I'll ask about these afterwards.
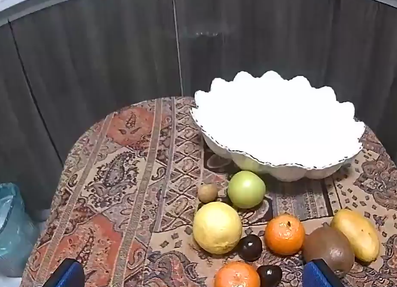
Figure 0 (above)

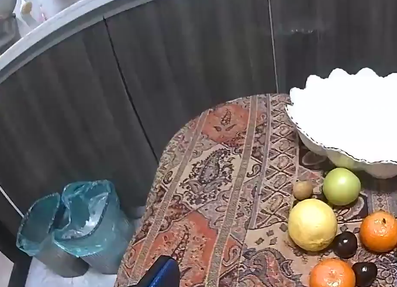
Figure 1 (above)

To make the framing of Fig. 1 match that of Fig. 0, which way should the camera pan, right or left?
Right
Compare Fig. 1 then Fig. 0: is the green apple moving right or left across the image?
Left
